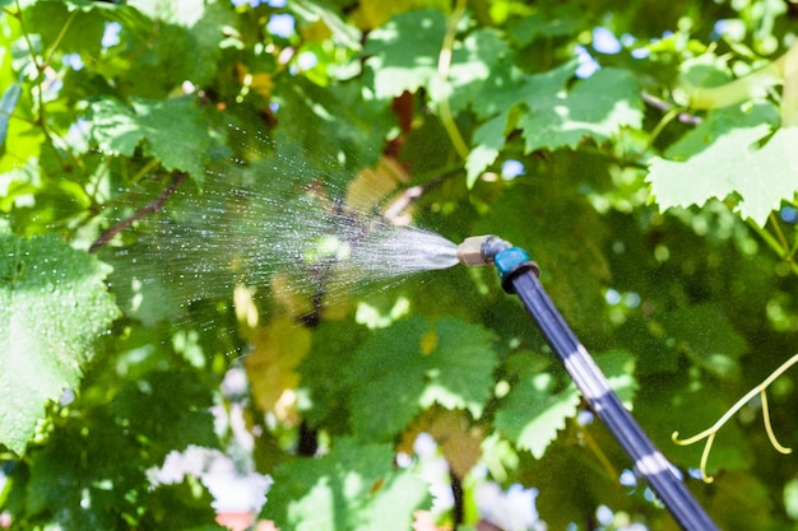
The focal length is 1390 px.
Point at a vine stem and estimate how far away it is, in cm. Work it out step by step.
Location: (140, 212)
Edges: (89, 251), (188, 175)
Size in the image = √((188 − 89)² + (251 − 175)²) = 125 px
Real size ≈ 10.9 cm
Distance = focal length × real size / size in the image = 1390 × 10.9 / 125 = 121.2 cm
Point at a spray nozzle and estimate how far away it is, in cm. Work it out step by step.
Location: (481, 250)
Edges: (458, 256), (509, 242)
Size in the image = √((509 − 458)² + (256 − 242)²) = 53 px
Real size ≈ 3.8 cm
Distance = focal length × real size / size in the image = 1390 × 3.8 / 53 = 99.7 cm
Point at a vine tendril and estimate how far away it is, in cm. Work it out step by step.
Location: (734, 410)
Edges: (700, 464), (797, 362)
Size in the image = √((797 − 700)² + (464 − 362)²) = 141 px
Real size ≈ 11.0 cm
Distance = focal length × real size / size in the image = 1390 × 11.0 / 141 = 108.4 cm
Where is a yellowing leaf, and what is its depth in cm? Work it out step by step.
Location: (277, 366)
Edges: (270, 410), (284, 317)
Size in the image = √((284 − 270)² + (410 − 317)²) = 94 px
Real size ≈ 8.6 cm
Distance = focal length × real size / size in the image = 1390 × 8.6 / 94 = 127.2 cm
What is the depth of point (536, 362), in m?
1.180
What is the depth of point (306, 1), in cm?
127.4
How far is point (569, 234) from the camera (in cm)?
123.9
